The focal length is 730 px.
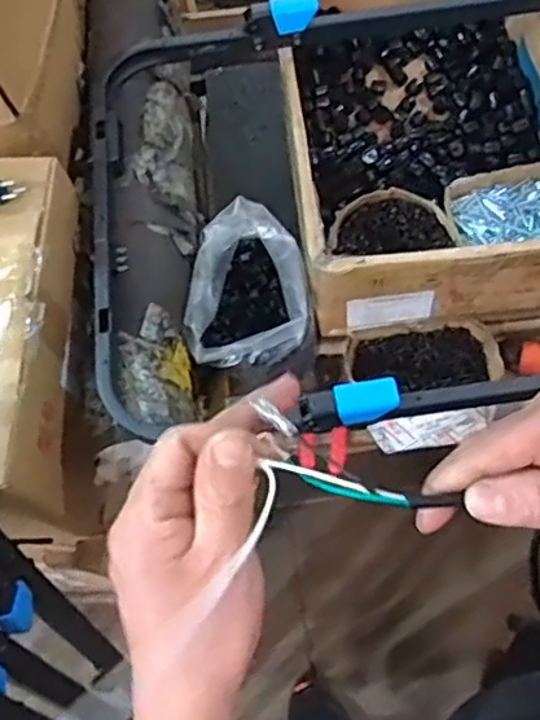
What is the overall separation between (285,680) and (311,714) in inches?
2.83

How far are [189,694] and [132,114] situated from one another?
67.1 cm

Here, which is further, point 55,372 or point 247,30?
point 247,30

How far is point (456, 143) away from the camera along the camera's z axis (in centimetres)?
98.4

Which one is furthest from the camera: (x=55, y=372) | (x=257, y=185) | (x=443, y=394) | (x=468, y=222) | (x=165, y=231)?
(x=257, y=185)

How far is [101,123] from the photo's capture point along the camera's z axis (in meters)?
0.808

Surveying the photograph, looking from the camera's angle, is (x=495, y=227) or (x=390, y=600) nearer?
(x=495, y=227)

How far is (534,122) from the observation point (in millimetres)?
958

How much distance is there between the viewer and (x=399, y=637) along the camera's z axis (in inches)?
57.10

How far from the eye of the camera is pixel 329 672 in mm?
1395

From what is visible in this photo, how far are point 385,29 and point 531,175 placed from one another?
0.346m

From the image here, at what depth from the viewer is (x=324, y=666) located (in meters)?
1.397

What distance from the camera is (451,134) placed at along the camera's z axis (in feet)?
3.261

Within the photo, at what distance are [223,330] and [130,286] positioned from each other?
15.7 centimetres

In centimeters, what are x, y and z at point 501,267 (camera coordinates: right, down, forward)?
(25.1, -10.1, 78.0)

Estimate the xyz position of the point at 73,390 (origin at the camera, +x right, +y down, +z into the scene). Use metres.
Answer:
(-0.201, 0.030, 0.765)

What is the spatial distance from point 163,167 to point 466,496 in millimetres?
591

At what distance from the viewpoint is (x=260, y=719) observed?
4.426ft

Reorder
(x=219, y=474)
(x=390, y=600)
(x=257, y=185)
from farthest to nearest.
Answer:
(x=390, y=600)
(x=257, y=185)
(x=219, y=474)

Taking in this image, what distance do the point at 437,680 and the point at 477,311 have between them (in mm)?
853

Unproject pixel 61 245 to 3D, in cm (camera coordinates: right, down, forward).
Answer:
(-21.4, -11.9, 75.4)

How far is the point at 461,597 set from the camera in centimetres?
139.8

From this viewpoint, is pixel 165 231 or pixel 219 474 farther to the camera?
pixel 165 231
